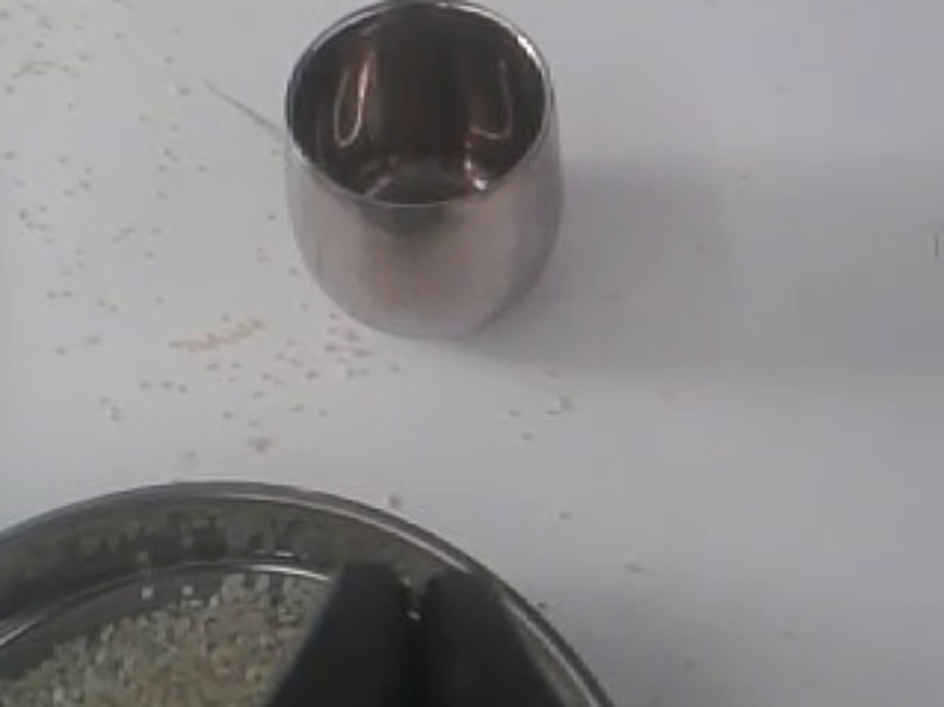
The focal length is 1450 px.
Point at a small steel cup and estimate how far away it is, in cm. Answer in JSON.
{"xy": [418, 102], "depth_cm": 40.5}
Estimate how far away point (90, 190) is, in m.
0.45
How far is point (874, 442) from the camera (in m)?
0.39
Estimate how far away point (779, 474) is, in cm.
38.8
